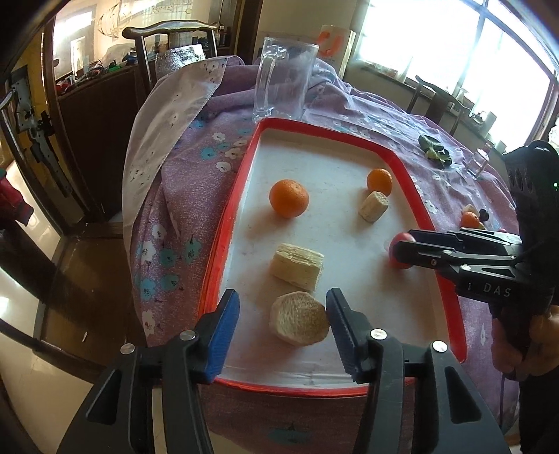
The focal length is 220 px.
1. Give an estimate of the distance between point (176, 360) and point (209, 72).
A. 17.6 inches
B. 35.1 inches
A. 17.6 inches
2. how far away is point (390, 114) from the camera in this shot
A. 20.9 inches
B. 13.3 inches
A. 20.9 inches
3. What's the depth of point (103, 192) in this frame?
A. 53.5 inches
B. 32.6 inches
B. 32.6 inches
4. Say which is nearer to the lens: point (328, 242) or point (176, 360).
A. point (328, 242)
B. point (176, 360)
B. point (176, 360)
